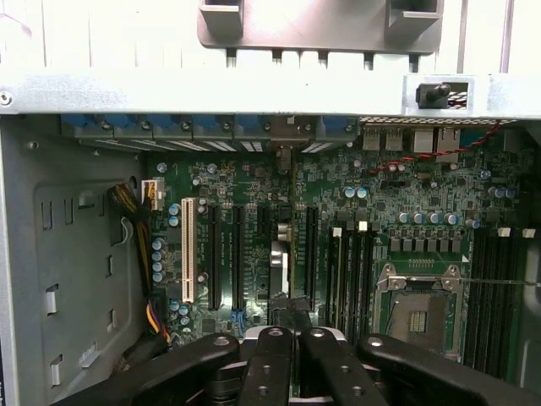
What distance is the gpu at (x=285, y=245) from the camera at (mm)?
It's roughly 226 millimeters from the lens.
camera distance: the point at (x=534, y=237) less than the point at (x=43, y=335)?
no
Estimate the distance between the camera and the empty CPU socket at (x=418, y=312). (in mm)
Somewhere near 287 millimeters.
